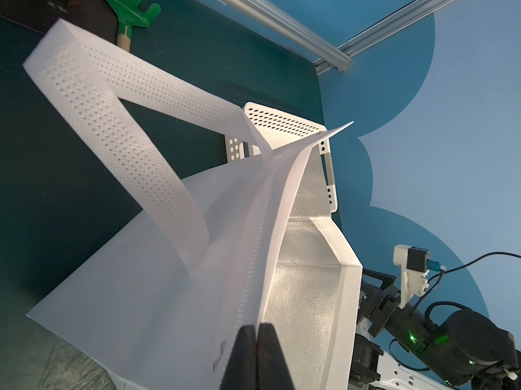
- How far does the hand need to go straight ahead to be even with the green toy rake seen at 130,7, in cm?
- approx. 37.8 cm
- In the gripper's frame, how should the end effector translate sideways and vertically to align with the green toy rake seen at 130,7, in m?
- left by 0.194 m; up by 0.143 m
